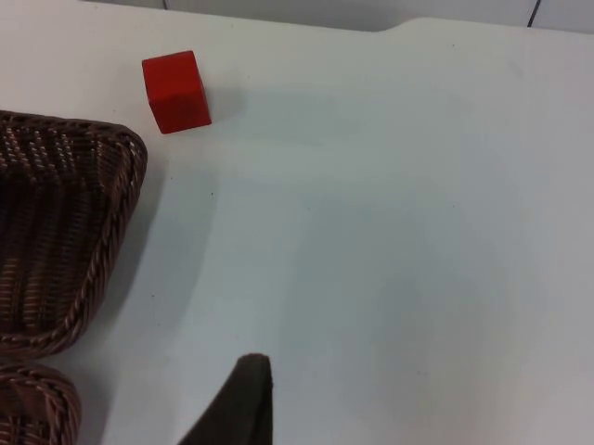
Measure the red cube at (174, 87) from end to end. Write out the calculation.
True span ≈ 6.8 cm
Edges: (167, 54), (183, 128)
Span in the image = sqrt((183 - 167)^2 + (128 - 54)^2) = 76 px
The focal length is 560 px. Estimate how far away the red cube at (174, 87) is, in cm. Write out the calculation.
Distance from the camera = focal length * true span / span in the image = 560 * 6.8 / 76 = 50.1 cm
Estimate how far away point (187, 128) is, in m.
0.544
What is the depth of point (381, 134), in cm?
53.3
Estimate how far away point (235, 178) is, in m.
0.518
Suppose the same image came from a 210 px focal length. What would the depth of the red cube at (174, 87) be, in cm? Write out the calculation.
Distance from the camera = focal length * true span / span in the image = 210 * 6.8 / 76 = 18.8 cm
